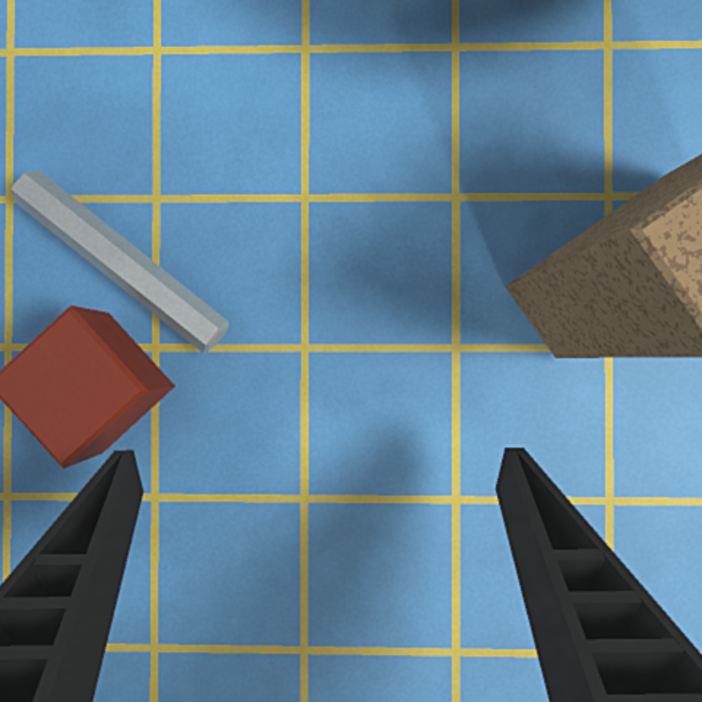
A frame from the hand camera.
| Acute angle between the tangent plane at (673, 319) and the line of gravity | 0 degrees |
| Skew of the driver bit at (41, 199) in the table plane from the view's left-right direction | 38 degrees |
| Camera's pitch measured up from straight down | 1 degree |
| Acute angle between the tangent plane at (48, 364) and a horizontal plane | 0 degrees |
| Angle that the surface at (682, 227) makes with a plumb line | 90 degrees |
